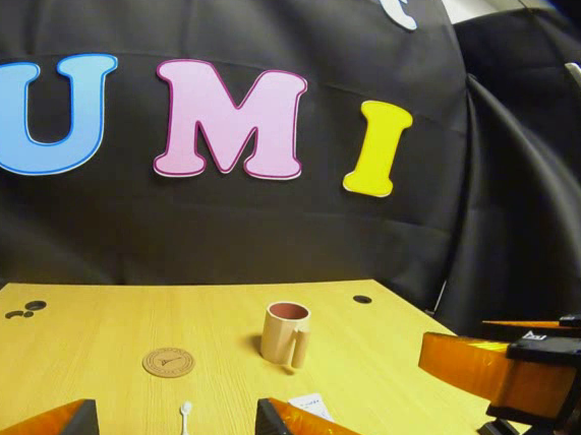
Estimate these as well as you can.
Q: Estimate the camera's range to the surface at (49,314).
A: ~0.501m
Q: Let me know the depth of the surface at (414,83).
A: ~0.859m
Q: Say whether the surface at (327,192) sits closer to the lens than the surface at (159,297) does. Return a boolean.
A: false
